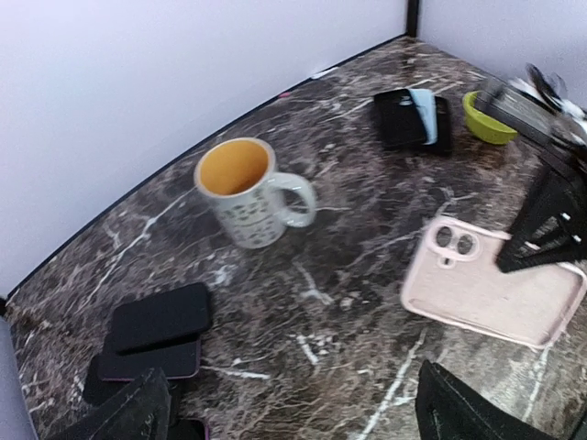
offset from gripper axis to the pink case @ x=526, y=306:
right: 18.9 cm, then down: 5.4 cm
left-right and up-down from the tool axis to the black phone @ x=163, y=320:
left: 15.5 cm, then down: 17.1 cm
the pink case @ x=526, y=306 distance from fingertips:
21.5 cm
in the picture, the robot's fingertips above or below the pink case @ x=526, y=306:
below
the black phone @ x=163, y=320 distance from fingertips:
31.5 cm
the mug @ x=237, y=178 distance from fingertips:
31.9 cm
